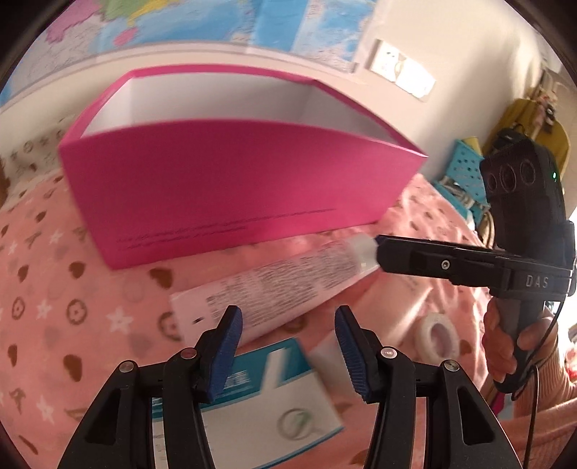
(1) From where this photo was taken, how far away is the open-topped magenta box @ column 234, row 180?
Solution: 12.1 centimetres.
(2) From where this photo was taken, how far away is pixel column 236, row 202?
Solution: 13.6 centimetres.
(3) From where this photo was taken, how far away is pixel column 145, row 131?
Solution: 7.2 centimetres.
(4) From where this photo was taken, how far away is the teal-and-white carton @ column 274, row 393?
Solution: 10.0 centimetres.
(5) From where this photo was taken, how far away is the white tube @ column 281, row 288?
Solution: 13.5 centimetres.
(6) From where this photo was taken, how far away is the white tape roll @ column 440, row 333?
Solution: 17.3 centimetres.
